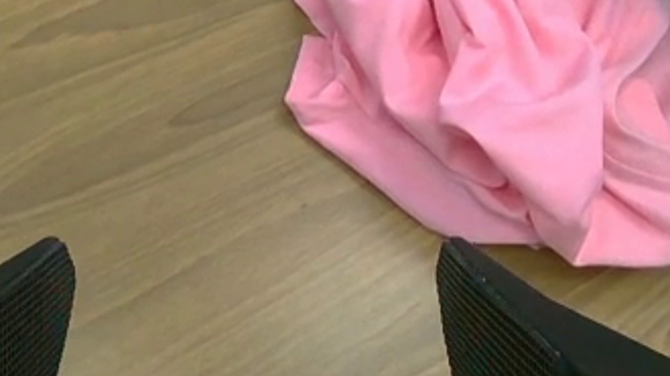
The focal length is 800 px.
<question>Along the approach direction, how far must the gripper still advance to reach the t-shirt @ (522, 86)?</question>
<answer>Around 16.7 cm</answer>
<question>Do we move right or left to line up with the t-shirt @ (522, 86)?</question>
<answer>Right</answer>
